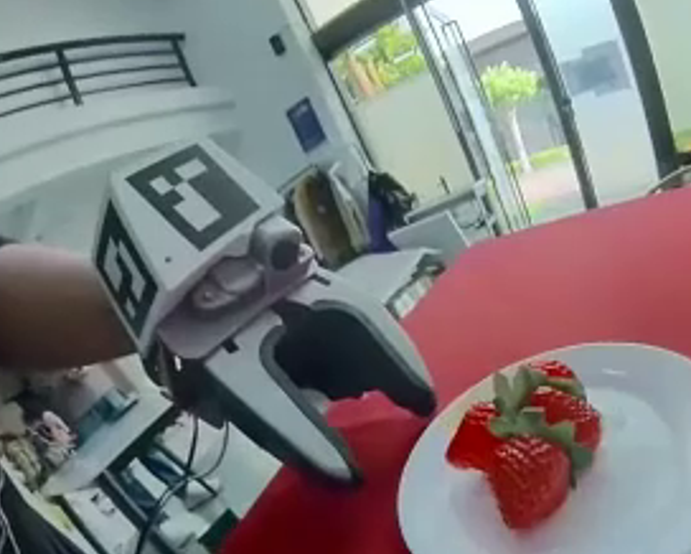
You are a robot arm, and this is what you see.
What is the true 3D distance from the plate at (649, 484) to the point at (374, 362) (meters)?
Roughly 0.17 metres
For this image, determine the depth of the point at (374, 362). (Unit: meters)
Roughly 0.23 metres
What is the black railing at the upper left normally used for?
It is used to keep people from falling off the raised level.
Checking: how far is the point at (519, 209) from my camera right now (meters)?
Roughly 3.60 metres
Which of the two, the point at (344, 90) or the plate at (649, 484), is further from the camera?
The point at (344, 90)
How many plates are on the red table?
There is one plate on the red table.
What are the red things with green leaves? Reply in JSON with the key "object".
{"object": "strawberries"}
